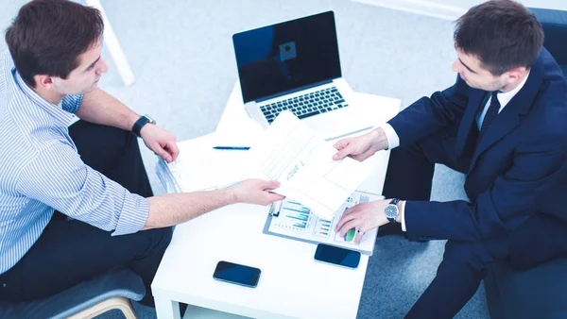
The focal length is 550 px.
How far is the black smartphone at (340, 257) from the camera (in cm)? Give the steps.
Edges: (315, 251), (359, 260)
Actual span across the line of sight ≈ 13.8 cm
Apparent span = √((359 − 315)² + (260 − 251)²) = 45 px
Distance from the camera = focal length × actual span / apparent span = 550 × 13.8 / 45 = 168.7 cm
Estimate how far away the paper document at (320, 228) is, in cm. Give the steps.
Edges: (268, 214), (376, 236)
Actual span across the line of sight ≈ 34.9 cm
Apparent span = √((376 − 268)² + (236 − 214)²) = 110 px
Distance from the camera = focal length × actual span / apparent span = 550 × 34.9 / 110 = 174.5 cm
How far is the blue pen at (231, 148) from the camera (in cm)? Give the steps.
Edges: (212, 147), (250, 148)
Actual span across the line of sight ≈ 13.1 cm
Apparent span = √((250 − 212)² + (148 − 147)²) = 38 px
Distance from the camera = focal length × actual span / apparent span = 550 × 13.1 / 38 = 189.6 cm
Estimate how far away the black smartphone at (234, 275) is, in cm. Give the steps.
Edges: (214, 269), (259, 278)
Actual span across the line of sight ≈ 13.5 cm
Apparent span = √((259 − 214)² + (278 − 269)²) = 46 px
Distance from the camera = focal length × actual span / apparent span = 550 × 13.5 / 46 = 161.4 cm
